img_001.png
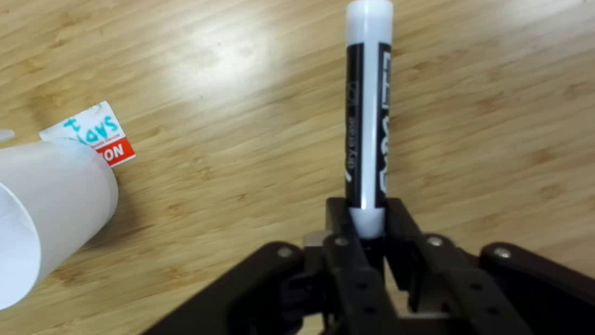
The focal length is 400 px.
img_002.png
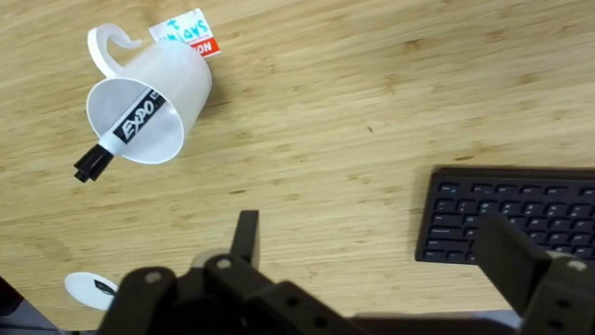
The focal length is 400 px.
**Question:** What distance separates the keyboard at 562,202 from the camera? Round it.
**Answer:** 36cm

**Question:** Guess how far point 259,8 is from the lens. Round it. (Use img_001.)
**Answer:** 22cm

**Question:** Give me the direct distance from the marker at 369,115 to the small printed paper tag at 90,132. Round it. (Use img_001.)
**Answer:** 18cm

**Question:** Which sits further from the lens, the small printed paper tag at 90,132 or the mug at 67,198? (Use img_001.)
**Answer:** the small printed paper tag

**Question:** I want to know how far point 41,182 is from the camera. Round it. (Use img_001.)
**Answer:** 19cm

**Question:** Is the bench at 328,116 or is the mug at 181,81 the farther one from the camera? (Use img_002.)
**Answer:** the bench

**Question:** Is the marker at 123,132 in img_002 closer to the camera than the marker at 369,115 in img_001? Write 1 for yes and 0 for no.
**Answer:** 0

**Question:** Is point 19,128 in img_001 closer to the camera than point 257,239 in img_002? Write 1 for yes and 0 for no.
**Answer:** 0

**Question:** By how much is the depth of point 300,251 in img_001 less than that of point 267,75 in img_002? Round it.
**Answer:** 22cm

